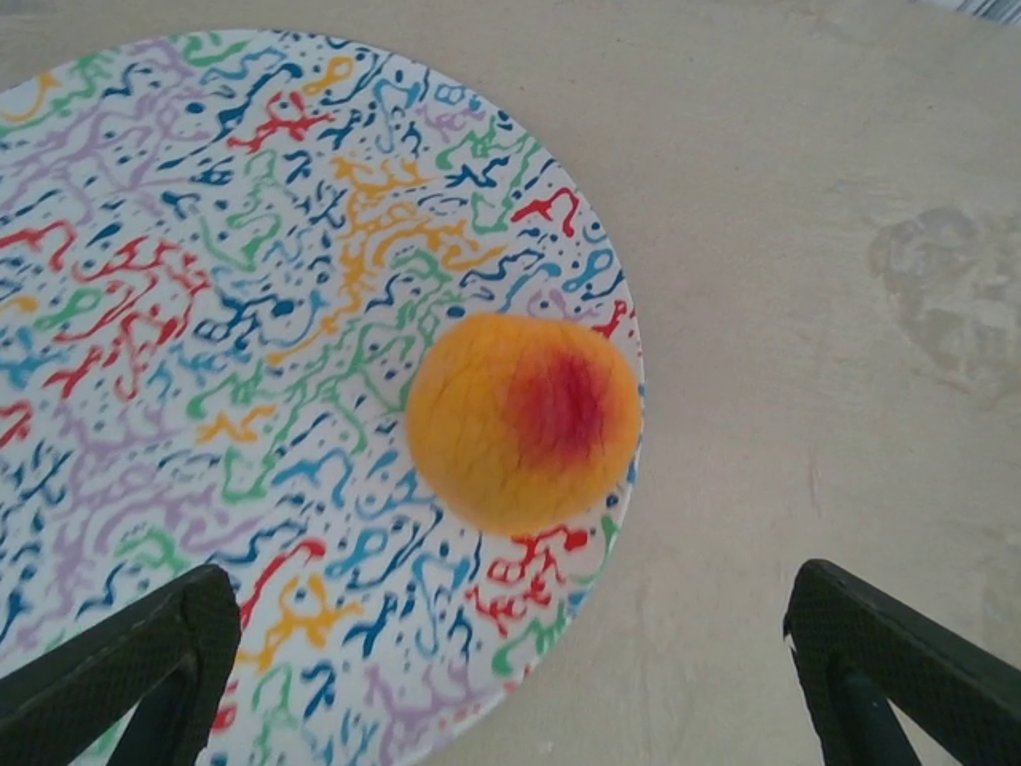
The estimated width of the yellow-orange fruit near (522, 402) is 0.060 m.
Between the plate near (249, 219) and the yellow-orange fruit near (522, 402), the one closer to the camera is the yellow-orange fruit.
